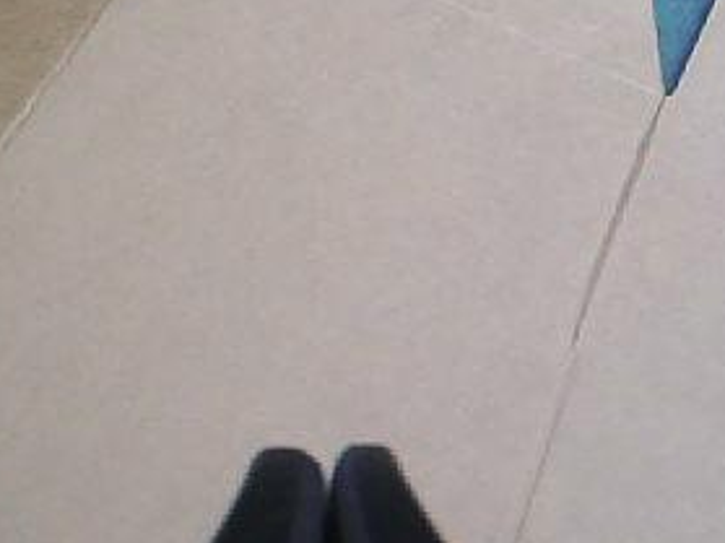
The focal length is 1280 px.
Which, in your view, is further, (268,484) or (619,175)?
(619,175)

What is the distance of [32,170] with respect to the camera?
0.391 metres

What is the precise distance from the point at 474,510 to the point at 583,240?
0.100m

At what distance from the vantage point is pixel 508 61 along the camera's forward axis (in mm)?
447

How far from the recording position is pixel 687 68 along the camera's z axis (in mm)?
458

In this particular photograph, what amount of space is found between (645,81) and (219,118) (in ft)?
0.496

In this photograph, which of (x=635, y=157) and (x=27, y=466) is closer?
(x=27, y=466)

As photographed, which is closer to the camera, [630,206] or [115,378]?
[115,378]

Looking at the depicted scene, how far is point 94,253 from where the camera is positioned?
1.248 feet

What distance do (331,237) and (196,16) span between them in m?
0.097

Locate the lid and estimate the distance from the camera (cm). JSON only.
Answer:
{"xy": [253, 209], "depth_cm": 39.8}

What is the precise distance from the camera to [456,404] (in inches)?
14.83

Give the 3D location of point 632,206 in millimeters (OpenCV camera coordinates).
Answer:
(88, -21, 424)

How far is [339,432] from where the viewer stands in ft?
1.198

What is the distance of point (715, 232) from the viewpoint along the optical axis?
0.424m

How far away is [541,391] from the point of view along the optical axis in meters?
0.384

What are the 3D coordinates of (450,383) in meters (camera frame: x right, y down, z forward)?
(0.026, 0.033, 0.380)

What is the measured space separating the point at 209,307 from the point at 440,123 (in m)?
0.106
